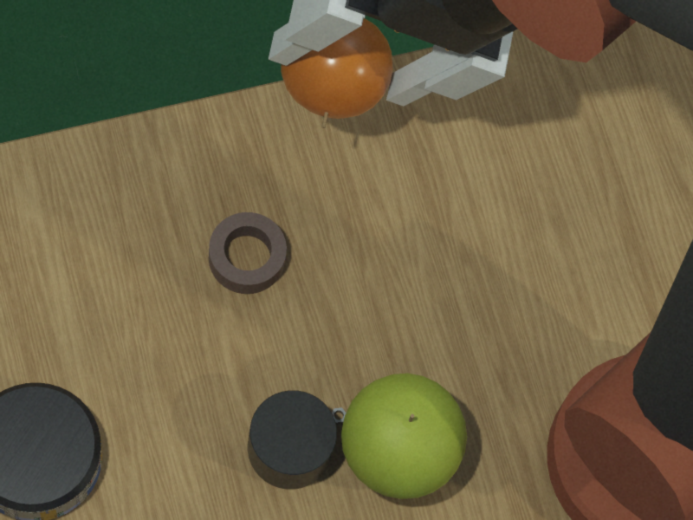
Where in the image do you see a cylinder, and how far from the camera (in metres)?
(291, 439), 1.336 metres

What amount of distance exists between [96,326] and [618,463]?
0.364 m

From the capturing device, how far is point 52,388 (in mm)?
1339

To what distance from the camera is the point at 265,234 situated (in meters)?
1.406

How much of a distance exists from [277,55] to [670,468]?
0.355 m

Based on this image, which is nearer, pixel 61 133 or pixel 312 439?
pixel 312 439

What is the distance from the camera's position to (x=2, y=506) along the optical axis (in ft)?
4.324

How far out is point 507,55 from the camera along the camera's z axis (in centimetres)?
125.9

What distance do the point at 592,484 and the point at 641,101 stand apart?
0.970 ft

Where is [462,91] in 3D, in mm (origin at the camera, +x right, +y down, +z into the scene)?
(72, -105, 1297)

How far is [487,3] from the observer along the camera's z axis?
1.130 meters

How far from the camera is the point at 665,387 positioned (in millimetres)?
1177

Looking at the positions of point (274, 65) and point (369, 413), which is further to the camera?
point (274, 65)

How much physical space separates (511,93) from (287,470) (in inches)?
13.01

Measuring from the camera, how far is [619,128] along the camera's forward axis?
147.5 centimetres

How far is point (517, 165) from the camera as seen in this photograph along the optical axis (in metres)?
1.459

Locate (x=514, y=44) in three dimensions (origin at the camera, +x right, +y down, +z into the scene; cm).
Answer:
(12.0, -15.4, 149.1)

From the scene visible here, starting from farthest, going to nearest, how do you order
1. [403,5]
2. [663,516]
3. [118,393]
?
[118,393] > [663,516] > [403,5]
